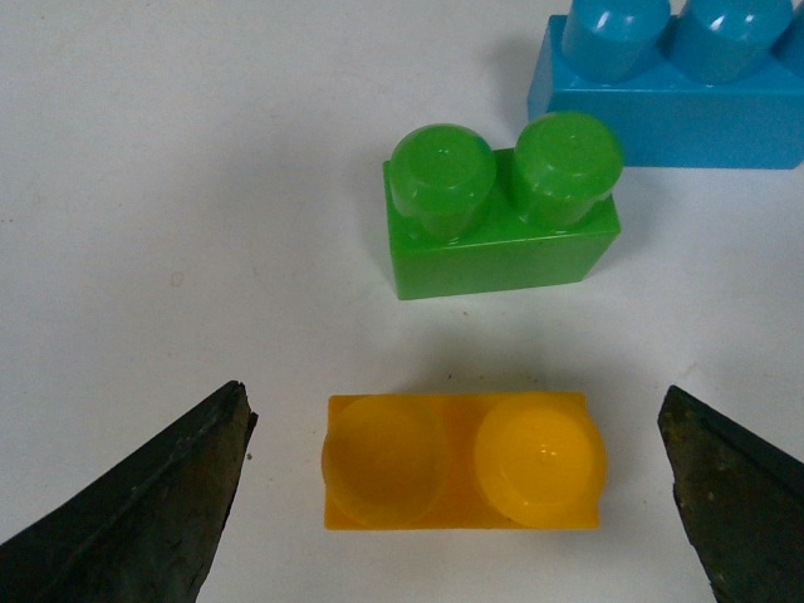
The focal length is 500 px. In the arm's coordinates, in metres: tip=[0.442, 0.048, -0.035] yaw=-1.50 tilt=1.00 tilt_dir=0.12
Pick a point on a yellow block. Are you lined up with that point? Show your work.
Yellow block: pixel (459, 464)
Going straight down, the gripper lands at: (449, 419)
Error right in the image ≈ 0.001 m
Error up in the image ≈ -0.010 m
Image right, in the arm's axes = (cos(yaw), sin(yaw)) = (cos(-1.50), sin(-1.50)) = (0.071, -0.997)
Image up, in the arm's axes = (-sin(yaw), cos(yaw)) = (0.997, 0.071)
Move = error right × image right + error up × image up = 0.001 × (0.071, -0.997) + (-0.010) × (0.997, 0.071) = (-0.010, -0.002) m
Target = tip + move = (0.442, 0.048) + (-0.010, -0.002) = (0.432, 0.046) m
Distance to move = √((-0.010)² + (-0.002)²) = 0.010 m
Lined up (within 0.02 m)? 0.010 < 0.02, so yes
